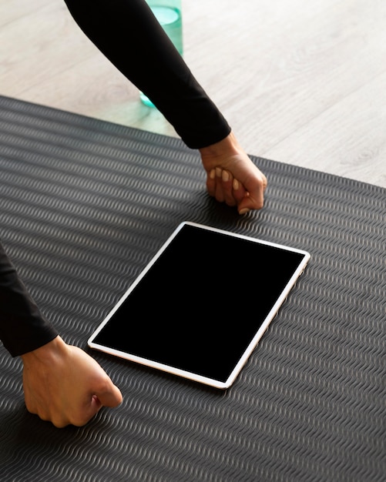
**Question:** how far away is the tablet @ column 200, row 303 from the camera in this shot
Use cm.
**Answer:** 156.8 centimeters.

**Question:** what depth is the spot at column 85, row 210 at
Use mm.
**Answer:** 1744 millimeters.

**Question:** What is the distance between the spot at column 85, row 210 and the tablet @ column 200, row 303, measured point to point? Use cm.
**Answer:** 26.2 centimeters.

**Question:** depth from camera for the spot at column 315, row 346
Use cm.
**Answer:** 151.4 centimeters.

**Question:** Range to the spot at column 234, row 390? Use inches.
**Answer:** 57.8 inches.

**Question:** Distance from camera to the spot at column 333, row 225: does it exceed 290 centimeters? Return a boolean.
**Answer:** False

